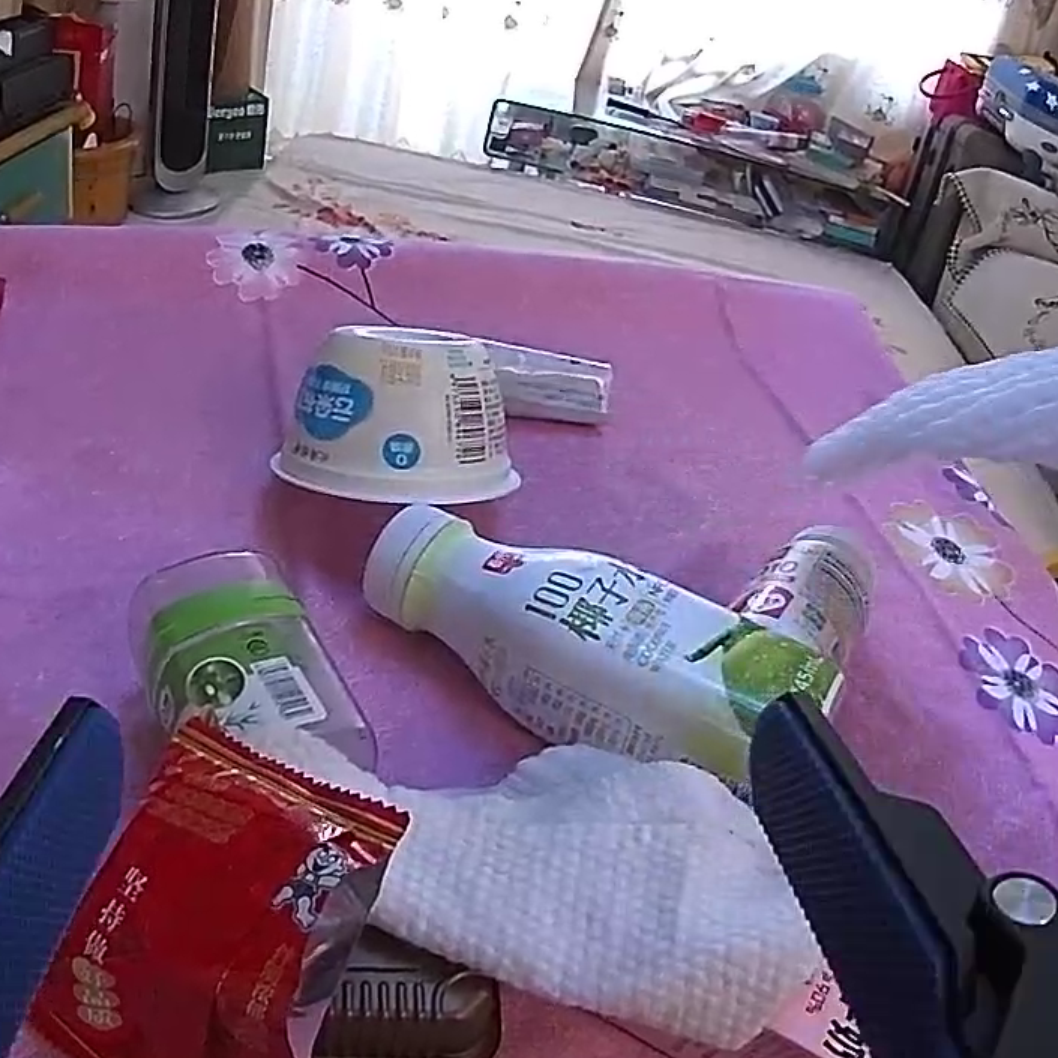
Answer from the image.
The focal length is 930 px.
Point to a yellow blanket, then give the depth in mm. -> I don't see a yellow blanket.
Point to a white towel. -> (583, 886)
Where along the depth axis is the upturned paper cup at pixel (393, 425), counting from the camera? Tell me briefly. -> About 309 mm.
Is there a toppled white bottle in this image? Write 1 for yes and 0 for no. -> 1
